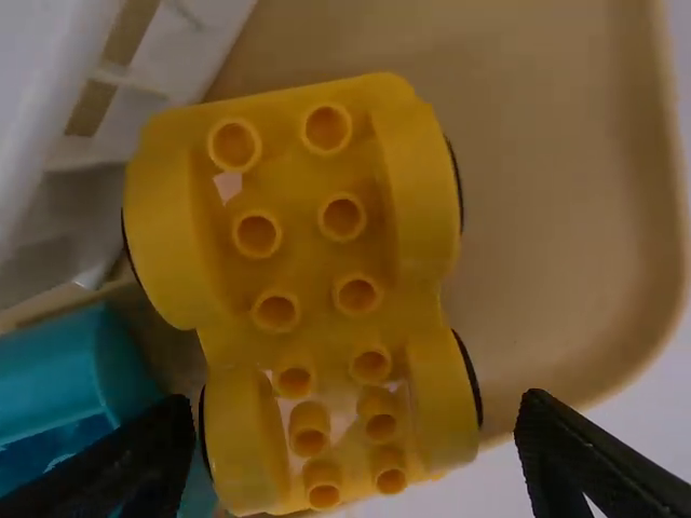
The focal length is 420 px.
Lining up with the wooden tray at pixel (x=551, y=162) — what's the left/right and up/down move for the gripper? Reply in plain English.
4.8 cm to the right and 4.9 cm up should do it.
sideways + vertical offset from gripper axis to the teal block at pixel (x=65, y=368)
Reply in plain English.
The move is 6.1 cm to the left and 1.5 cm up.
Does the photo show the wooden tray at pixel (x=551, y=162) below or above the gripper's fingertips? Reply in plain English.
In the photo, the wooden tray at pixel (x=551, y=162) is above the gripper's fingertips.
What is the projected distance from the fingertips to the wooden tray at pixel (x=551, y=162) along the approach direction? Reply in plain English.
3.4 cm forward.
